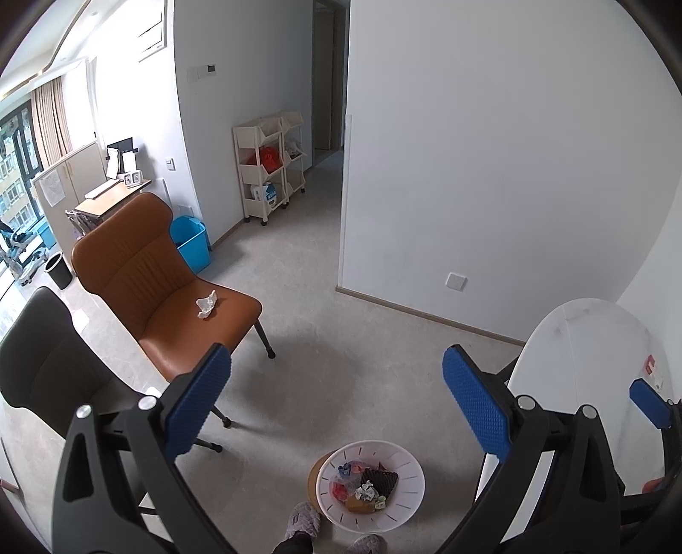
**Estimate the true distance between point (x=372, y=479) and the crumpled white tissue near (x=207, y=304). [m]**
The distance is about 0.787 m.

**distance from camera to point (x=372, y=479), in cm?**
Estimated at 56.0 cm.

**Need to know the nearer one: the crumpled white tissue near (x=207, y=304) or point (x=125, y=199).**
The crumpled white tissue near (x=207, y=304), by the look of it.

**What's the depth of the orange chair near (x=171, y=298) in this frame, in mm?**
It's 911 mm away.

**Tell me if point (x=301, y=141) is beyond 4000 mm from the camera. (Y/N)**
N

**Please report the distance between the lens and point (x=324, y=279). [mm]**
About 1652 mm from the camera.

